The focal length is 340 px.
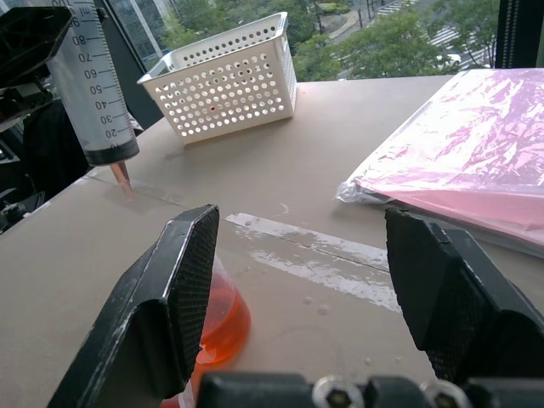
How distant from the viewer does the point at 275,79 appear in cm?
52.7

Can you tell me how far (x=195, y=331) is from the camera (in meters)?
0.07

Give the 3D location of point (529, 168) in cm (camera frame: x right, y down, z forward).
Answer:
(20.4, -2.9, 25.7)

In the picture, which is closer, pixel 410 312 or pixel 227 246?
pixel 410 312

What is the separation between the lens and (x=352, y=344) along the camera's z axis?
0.766 ft

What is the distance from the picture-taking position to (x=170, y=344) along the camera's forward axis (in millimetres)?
63

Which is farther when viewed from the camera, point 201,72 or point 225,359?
point 201,72

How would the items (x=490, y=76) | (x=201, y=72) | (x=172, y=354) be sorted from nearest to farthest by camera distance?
(x=172, y=354), (x=490, y=76), (x=201, y=72)

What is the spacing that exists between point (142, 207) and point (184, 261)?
458 millimetres

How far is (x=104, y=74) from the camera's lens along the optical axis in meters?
0.26

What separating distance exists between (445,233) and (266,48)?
1.596 feet

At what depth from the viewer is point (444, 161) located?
30.1 cm

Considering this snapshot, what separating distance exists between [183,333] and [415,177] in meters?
0.29

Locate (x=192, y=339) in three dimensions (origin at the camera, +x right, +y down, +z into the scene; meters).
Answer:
(-0.016, 0.029, 0.073)

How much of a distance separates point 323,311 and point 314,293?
1.9 centimetres

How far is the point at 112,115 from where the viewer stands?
269 mm

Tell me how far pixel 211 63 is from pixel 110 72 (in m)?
0.29

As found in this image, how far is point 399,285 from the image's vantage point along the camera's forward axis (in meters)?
0.09

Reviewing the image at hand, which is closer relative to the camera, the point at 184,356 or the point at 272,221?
the point at 184,356

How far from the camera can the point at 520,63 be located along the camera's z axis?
2.361 feet

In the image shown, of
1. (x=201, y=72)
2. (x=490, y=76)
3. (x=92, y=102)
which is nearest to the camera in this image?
(x=92, y=102)

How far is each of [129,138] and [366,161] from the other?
0.23 m

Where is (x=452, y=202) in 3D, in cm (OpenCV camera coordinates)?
(15.1, -0.2, 27.0)
